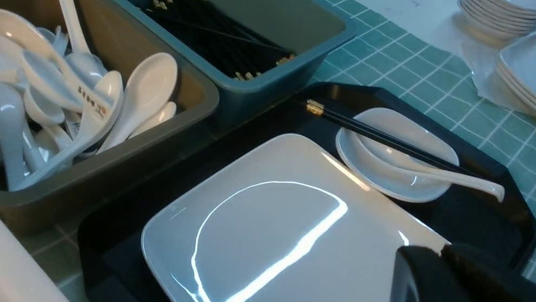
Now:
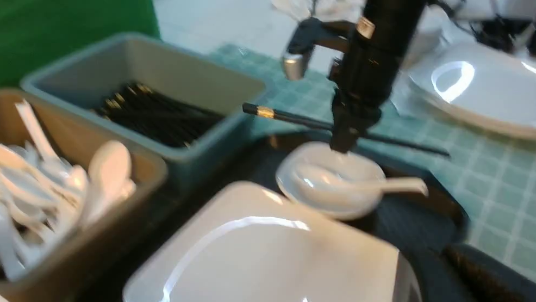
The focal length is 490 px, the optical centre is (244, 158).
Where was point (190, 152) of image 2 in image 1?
[245, 85]
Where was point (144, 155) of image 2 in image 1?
[195, 77]
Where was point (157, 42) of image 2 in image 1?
out of view
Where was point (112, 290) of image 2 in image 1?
[127, 221]
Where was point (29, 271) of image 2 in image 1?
[35, 183]
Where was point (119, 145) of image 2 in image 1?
[170, 59]
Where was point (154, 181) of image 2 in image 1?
[201, 110]
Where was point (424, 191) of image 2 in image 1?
[498, 192]
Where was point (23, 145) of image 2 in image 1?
[53, 30]
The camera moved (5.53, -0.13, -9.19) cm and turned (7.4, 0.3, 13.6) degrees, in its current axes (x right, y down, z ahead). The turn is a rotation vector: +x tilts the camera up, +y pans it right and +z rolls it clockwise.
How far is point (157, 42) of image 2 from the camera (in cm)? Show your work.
In image 1: out of view, so can't triangulate
Estimated depth ≈ 80.6 cm
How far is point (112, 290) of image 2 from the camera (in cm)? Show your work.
In image 1: (127, 221)
Lens distortion: small
Corrected for the turn = (127, 221) rotated by (-7.4, -0.3, -13.6) degrees = (147, 314)
Disparity in x = 147 − 112 = 35 px
Pixels from centre = 147 − 244 = -97 px
Depth = (focal length × move right − pixels from centre × move ahead) ÷ disparity = (490 × 5.53 − (-97) × (-9.19)) ÷ 35 = (2709.7 − 891.43) ÷ 35 = 1818.27 ÷ 35 = 52.0 cm
